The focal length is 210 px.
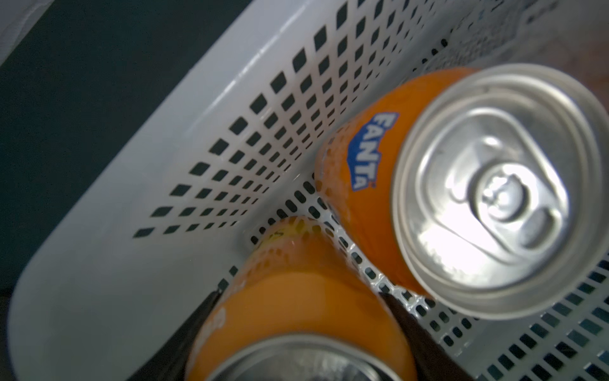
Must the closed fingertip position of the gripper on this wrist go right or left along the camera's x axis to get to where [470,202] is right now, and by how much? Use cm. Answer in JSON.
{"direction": "right", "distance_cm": 3.9}

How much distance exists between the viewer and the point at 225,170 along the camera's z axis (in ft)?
0.297

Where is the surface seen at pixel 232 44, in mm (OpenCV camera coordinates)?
(-20, -37, 61)

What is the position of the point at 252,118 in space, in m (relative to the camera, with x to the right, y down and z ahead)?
(-0.018, -0.023, 0.080)

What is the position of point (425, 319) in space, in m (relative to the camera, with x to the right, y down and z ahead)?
(0.099, 0.100, 0.168)

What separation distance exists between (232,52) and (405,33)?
10.9 centimetres

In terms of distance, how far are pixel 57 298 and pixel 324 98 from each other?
0.123 meters

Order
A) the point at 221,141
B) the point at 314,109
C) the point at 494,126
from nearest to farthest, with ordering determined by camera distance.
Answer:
the point at 494,126
the point at 221,141
the point at 314,109

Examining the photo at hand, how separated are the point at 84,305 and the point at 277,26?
108 millimetres

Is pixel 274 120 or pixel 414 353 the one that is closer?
pixel 414 353

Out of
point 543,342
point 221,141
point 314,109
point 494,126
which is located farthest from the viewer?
point 543,342

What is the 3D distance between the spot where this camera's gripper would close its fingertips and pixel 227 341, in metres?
0.049

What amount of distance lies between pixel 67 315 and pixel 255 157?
8.2cm

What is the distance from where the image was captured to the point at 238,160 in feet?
0.301

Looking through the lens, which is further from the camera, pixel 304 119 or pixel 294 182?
pixel 294 182

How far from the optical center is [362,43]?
9.6cm

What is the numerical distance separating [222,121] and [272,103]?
21 millimetres

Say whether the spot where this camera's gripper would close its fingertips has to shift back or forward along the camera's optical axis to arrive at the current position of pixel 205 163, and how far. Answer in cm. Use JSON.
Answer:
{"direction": "back", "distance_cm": 1.7}

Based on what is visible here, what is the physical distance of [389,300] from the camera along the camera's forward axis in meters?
0.077

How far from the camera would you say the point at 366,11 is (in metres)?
0.081

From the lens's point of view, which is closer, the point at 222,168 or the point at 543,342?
the point at 222,168

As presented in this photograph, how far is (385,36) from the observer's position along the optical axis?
0.106 metres

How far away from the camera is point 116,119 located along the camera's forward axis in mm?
164

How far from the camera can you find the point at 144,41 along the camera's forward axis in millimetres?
160

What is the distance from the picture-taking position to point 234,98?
6.7 cm

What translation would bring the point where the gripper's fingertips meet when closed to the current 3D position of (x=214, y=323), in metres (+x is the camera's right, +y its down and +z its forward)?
(-0.024, -0.015, -0.037)
